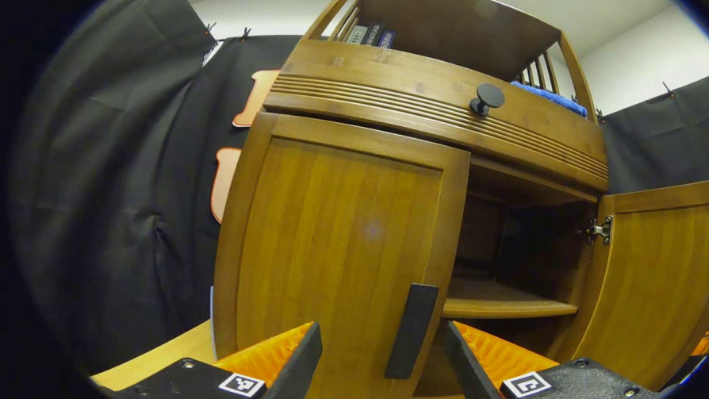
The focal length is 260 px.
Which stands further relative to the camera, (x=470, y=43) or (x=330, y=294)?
(x=470, y=43)

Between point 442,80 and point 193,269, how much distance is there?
1033 mm

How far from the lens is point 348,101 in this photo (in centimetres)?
28.4

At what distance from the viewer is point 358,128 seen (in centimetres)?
28.3

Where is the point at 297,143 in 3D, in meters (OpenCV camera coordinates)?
(-0.067, -0.073, 0.281)

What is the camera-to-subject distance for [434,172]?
274 millimetres

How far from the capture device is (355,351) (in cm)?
26.5

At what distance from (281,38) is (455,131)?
106.0 cm

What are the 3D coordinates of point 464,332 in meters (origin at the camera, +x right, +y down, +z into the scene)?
(0.061, 0.089, 0.119)

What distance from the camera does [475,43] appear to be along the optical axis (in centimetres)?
53.8

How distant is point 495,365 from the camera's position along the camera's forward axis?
0.078 metres

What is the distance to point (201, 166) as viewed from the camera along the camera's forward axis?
2.706 ft

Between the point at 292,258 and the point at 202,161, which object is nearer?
the point at 292,258

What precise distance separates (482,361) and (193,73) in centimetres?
125.1

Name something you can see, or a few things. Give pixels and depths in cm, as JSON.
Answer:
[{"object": "shoe cabinet", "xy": [435, 110], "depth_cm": 27.9}]

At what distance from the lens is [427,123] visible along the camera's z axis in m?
0.278

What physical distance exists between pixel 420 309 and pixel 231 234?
238mm

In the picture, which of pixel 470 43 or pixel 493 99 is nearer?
pixel 493 99
